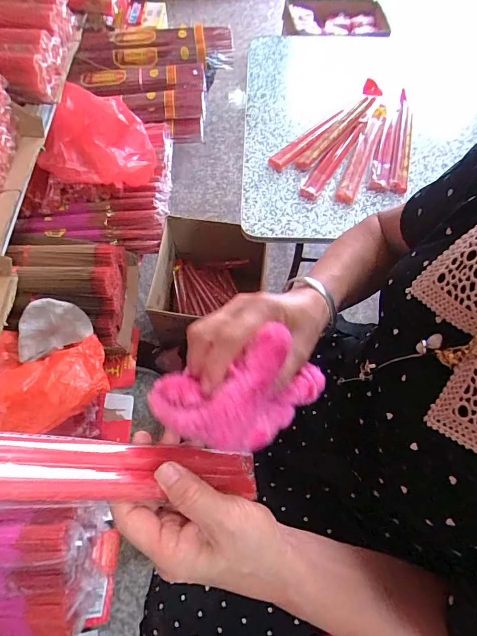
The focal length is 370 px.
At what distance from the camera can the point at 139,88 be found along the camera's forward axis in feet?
4.571

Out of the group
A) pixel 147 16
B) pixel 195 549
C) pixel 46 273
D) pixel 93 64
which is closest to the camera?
pixel 195 549

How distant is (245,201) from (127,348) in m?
0.564

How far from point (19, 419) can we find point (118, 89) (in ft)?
4.057

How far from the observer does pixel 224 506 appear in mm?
229

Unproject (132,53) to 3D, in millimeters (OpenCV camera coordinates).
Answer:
(-415, -1029, 1434)

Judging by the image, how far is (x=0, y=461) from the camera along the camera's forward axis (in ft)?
0.663

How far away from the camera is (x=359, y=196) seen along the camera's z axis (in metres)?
0.736

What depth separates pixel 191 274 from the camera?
1.258 m

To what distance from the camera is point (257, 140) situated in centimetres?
81.9

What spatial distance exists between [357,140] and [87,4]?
71.5 centimetres

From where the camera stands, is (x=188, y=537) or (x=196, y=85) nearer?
(x=188, y=537)

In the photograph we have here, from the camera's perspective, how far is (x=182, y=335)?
3.745ft

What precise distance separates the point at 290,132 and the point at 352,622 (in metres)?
0.863

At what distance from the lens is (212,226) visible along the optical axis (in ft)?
3.792

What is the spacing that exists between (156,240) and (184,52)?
0.839 metres

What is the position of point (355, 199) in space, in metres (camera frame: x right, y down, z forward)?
(0.234, -0.236, 0.735)

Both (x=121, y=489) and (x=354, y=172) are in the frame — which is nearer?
(x=121, y=489)

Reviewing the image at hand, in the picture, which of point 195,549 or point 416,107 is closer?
point 195,549

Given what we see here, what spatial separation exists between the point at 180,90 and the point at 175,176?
0.313 meters

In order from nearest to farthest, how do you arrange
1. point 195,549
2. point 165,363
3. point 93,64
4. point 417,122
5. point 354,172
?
point 195,549, point 354,172, point 417,122, point 165,363, point 93,64

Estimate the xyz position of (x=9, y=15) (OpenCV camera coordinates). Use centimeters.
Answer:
(-45.2, -59.7, 72.6)

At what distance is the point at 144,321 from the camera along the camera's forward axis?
1.313 metres
